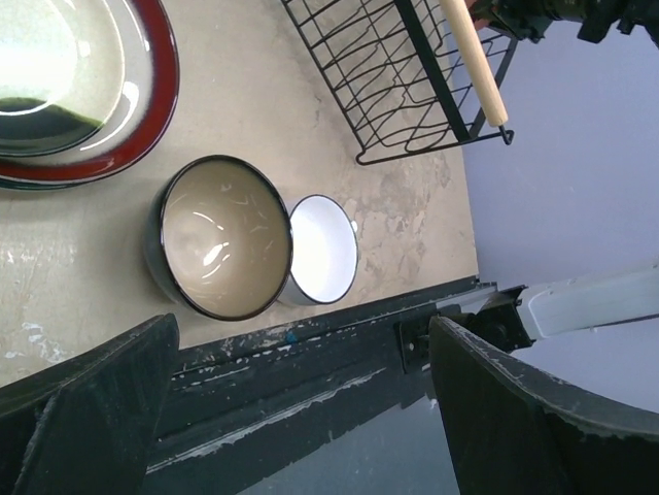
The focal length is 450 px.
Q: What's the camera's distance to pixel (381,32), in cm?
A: Approximately 66.3 cm.
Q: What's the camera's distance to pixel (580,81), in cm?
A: Approximately 79.4 cm.
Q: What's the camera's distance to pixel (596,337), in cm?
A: Approximately 78.9 cm.
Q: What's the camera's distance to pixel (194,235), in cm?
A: Approximately 37.1 cm.
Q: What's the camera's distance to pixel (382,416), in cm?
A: Approximately 54.9 cm.
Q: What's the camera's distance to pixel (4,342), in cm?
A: Approximately 26.7 cm.
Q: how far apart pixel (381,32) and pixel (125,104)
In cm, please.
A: Approximately 46.7 cm.
